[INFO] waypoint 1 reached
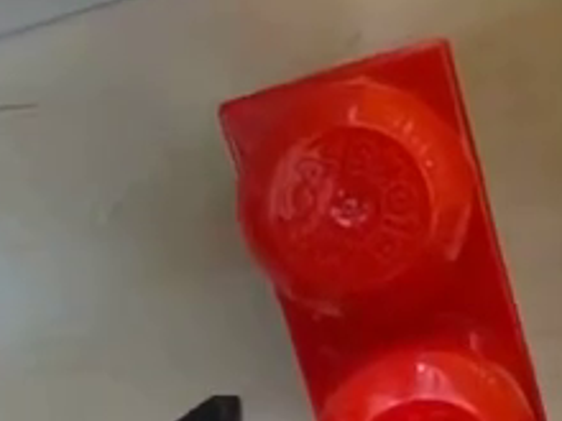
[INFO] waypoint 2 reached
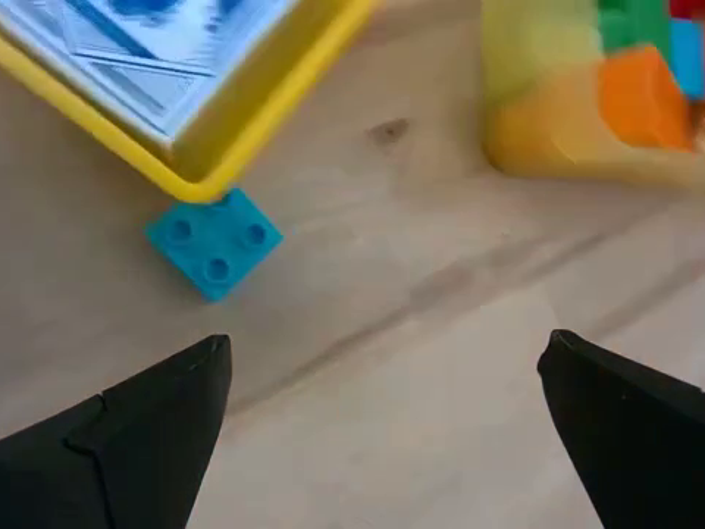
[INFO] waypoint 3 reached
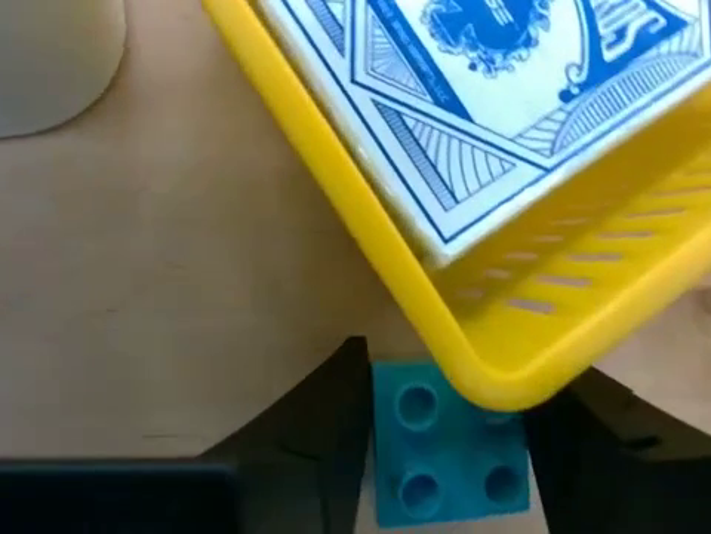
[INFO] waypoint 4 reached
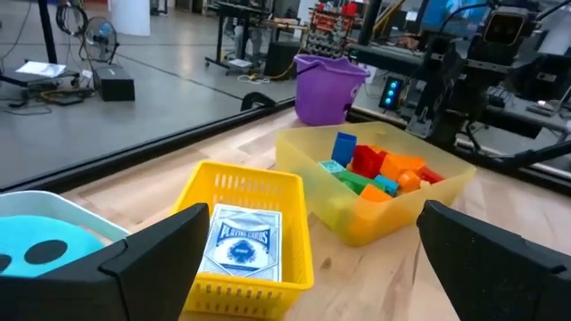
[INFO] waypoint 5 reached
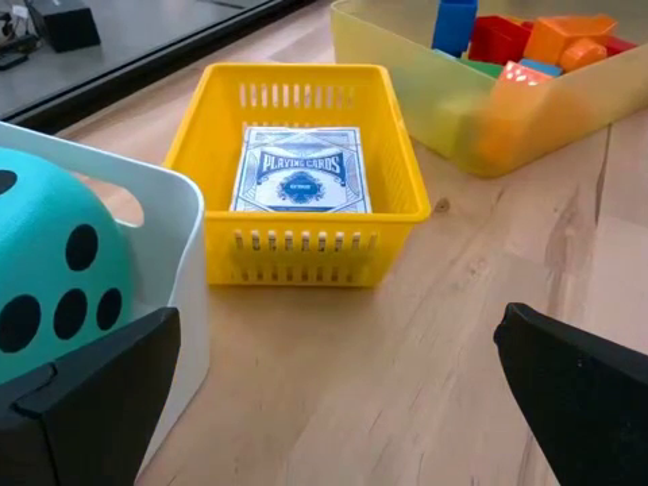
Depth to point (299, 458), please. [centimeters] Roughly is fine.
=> 16
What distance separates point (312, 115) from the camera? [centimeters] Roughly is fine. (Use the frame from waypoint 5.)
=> 29
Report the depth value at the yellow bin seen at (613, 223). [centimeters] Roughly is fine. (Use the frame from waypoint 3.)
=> 8
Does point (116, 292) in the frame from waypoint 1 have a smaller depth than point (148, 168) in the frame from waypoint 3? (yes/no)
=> No
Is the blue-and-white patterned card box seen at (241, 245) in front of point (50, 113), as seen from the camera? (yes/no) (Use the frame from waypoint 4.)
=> Yes
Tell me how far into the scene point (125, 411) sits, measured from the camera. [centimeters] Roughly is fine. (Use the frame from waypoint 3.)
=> 11
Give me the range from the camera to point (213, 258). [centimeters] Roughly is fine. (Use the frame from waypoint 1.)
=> 13
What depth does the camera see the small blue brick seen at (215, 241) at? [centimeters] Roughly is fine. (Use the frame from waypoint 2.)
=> 15
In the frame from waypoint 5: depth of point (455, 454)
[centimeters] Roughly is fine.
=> 16
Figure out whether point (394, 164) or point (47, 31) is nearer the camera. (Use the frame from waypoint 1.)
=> point (394, 164)
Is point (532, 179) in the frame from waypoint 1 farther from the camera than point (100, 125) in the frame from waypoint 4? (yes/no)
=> No
